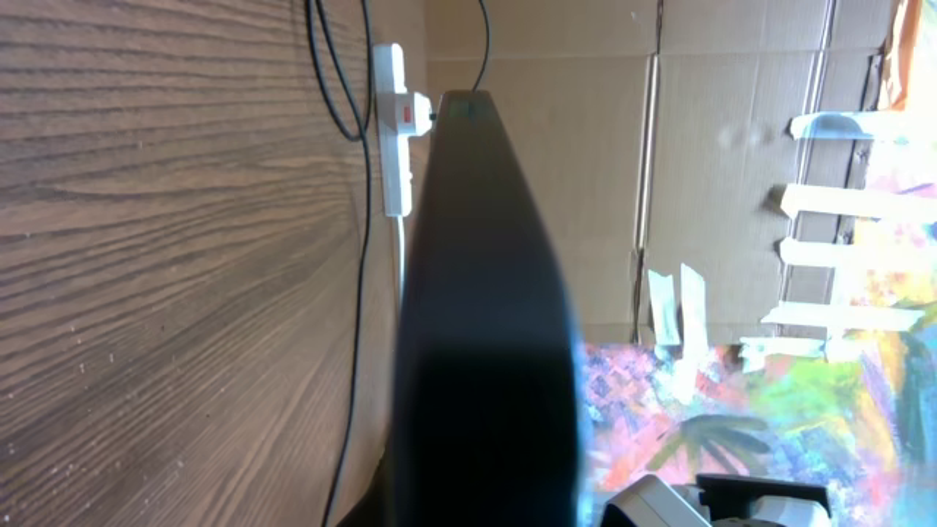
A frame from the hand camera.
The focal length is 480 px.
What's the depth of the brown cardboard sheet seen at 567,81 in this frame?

Roughly 91.9 cm from the viewpoint.

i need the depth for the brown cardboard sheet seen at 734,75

89.3 cm, roughly.

